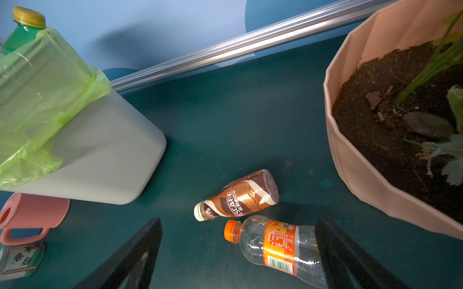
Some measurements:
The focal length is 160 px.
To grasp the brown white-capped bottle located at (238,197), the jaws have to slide right.
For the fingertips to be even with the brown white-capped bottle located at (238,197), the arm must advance 13 centimeters.
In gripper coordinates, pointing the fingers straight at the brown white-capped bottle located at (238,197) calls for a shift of 1 centimeter right and 12 centimeters down.
